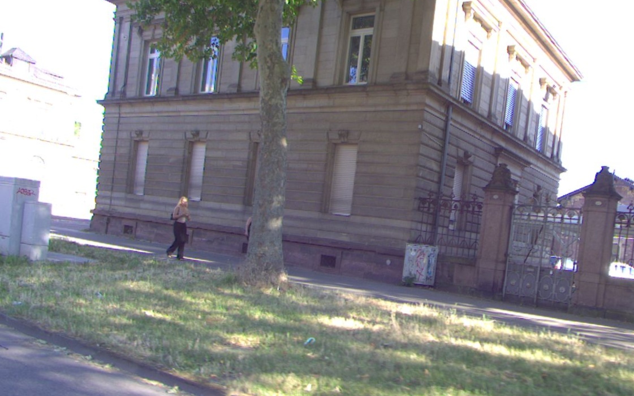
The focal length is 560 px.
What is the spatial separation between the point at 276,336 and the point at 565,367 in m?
3.59

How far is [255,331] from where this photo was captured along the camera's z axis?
288 inches

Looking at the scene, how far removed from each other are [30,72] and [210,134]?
36.3 m

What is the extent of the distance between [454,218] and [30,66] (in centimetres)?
4435

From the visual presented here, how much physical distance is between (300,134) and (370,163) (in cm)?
301

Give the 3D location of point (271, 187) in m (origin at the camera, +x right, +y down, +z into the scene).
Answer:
(-0.82, -0.19, 10.97)

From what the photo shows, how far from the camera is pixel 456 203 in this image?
17.9 m

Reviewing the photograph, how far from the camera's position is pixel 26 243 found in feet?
41.7

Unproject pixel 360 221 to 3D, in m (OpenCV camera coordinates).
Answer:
(1.30, 0.66, 16.54)

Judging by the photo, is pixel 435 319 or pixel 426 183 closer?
pixel 435 319

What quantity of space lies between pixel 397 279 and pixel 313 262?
3124mm

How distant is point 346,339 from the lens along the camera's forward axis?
281 inches

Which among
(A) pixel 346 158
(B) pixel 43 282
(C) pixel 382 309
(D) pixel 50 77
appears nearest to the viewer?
(C) pixel 382 309

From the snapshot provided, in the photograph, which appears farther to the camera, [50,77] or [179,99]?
[50,77]

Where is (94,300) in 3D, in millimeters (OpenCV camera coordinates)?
(-3102, 1424, 8427)

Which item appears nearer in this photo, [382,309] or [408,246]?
[382,309]

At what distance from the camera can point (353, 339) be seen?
6970 millimetres

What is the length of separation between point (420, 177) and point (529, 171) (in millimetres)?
8550

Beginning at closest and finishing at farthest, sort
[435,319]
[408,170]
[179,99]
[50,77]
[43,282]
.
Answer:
[435,319]
[43,282]
[408,170]
[179,99]
[50,77]

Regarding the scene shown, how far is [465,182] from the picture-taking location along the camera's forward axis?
1802 centimetres

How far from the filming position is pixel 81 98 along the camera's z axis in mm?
53764

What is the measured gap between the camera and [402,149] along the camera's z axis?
15806 mm

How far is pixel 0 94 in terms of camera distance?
4934 cm
